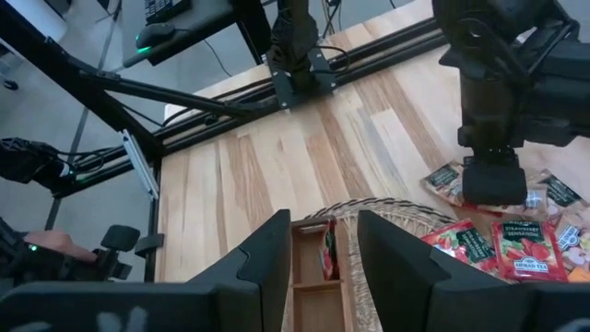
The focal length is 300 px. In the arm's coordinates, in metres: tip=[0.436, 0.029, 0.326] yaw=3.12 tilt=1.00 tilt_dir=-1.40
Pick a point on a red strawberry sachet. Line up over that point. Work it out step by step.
Red strawberry sachet: at (525, 243)
Going straight down, the gripper lands at: (379, 329)
Gap right in the picture: about 0.193 m
Gap up in the picture: about 0.089 m
Picture right, in the arm's axes = (cos(yaw), sin(yaw)) = (cos(3.12), sin(3.12)) = (-1.000, 0.022)
Picture up, in the arm's axes = (-sin(yaw), cos(yaw)) = (-0.022, -1.000)
Move = gap right * picture right + gap up * picture up = 0.193 * (-1.000, 0.022) + 0.089 * (-0.022, -1.000) = (-0.195, -0.085) m
Goal = tip + move = (0.436, 0.029) + (-0.195, -0.085) = (0.241, -0.056) m
Distance to move = sqrt((-0.195)^2 + (-0.085)^2) = 0.213 m
Lined up to begin with (within 0.02 m)? 0.213 >= 0.02, so no
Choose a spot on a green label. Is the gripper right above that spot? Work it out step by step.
Green label: at (480, 252)
Going straight down, the gripper lands at: (379, 329)
Gap right in the picture: about 0.140 m
Gap up in the picture: about 0.083 m
Picture right, in the arm's axes = (cos(yaw), sin(yaw)) = (cos(3.12), sin(3.12)) = (-1.000, 0.022)
Picture up, in the arm's axes = (-sin(yaw), cos(yaw)) = (-0.022, -1.000)
Move = gap right * picture right + gap up * picture up = 0.140 * (-1.000, 0.022) + 0.083 * (-0.022, -1.000) = (-0.142, -0.080) m
Goal = tip + move = (0.436, 0.029) + (-0.142, -0.080) = (0.294, -0.051) m
Distance to move = sqrt((-0.142)^2 + (-0.080)^2) = 0.163 m
Lined up (within 0.02 m)? 0.163 >= 0.02, so no
